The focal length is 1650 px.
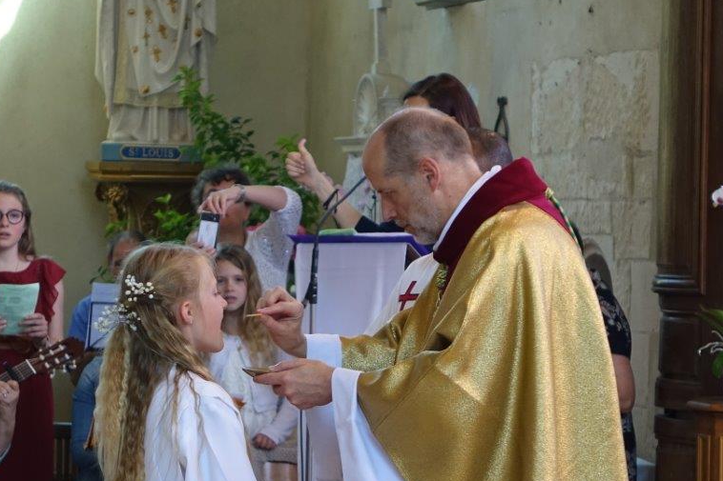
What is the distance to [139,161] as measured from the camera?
11.4 metres

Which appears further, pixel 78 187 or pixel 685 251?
pixel 78 187

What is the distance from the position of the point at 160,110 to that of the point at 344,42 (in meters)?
1.37

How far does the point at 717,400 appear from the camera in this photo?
14.4 ft

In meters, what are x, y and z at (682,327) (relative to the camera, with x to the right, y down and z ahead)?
(0.93, 0.25, 4.80)

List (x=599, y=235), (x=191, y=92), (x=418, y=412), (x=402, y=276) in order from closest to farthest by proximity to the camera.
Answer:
(x=418, y=412) → (x=402, y=276) → (x=599, y=235) → (x=191, y=92)

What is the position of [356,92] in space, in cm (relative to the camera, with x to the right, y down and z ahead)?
(-3, -90, 1006)

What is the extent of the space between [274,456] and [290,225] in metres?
0.97

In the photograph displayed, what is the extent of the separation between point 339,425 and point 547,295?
0.51 metres

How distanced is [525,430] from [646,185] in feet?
8.98

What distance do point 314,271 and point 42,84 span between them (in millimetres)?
7769

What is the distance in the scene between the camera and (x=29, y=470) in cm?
616

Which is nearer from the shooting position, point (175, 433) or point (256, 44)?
point (175, 433)

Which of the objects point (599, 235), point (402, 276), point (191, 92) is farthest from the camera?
point (191, 92)

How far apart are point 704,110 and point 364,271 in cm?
120

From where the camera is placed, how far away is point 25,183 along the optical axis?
12.0 metres

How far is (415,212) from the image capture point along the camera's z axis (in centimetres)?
362

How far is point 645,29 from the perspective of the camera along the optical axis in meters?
6.01

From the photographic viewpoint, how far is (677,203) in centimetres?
479

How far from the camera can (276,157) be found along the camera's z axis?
10205mm

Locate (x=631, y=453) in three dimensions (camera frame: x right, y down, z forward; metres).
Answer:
(0.82, 0.65, 5.03)

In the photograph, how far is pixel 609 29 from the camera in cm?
627
